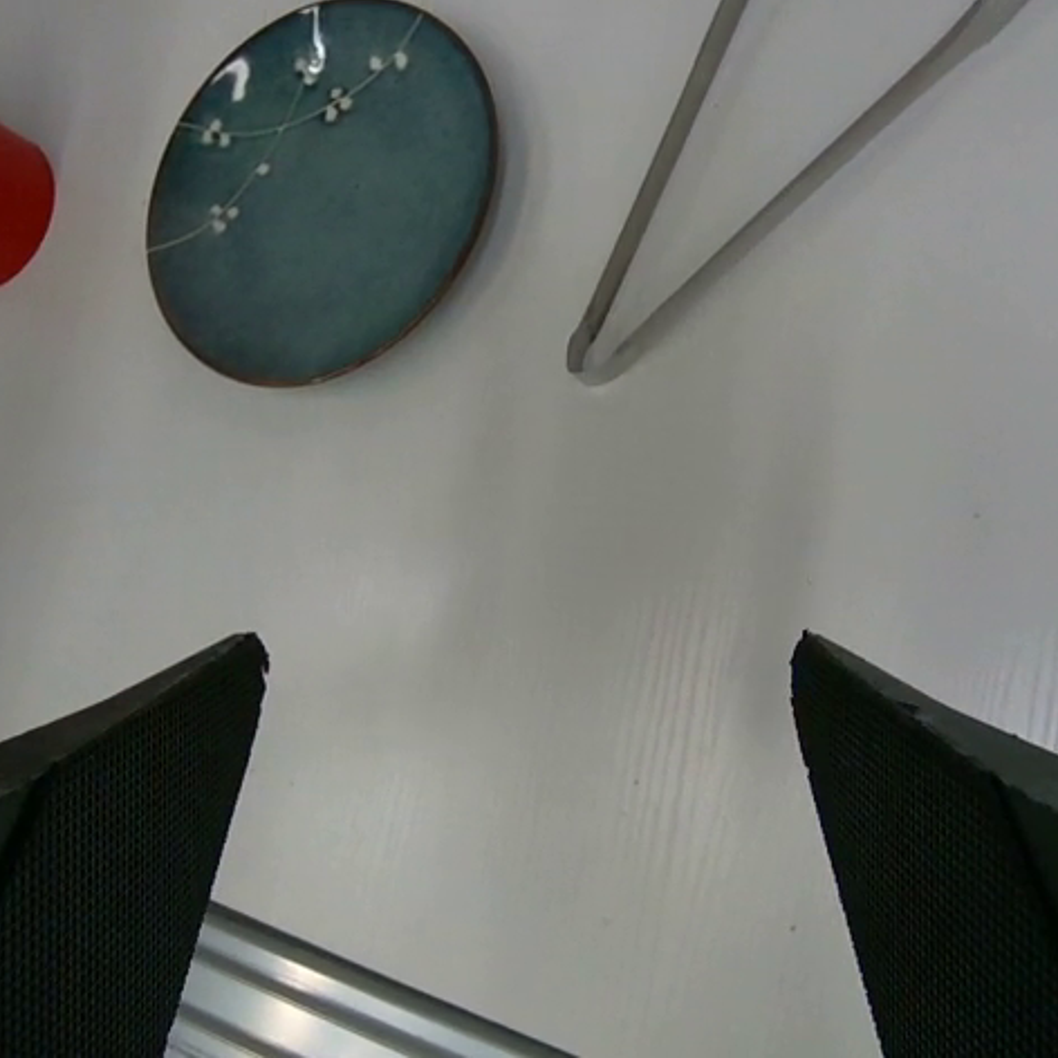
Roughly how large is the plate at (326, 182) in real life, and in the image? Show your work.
Real size ≈ 20.9 cm
Edges: (198, 357), (445, 27)
Apparent size = sqrt((445 - 198)^2 + (357 - 27)^2) = 412 px
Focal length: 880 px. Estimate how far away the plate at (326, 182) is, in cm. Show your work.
Depth = focal length * real size / apparent size = 880 * 20.9 / 412 = 44.6 cm
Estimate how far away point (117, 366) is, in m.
0.509
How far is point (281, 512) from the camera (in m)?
0.455
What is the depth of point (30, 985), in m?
0.081
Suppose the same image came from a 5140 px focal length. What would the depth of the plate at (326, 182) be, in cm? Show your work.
Depth = focal length * real size / apparent size = 5140 * 20.9 / 412 = 260.7 cm
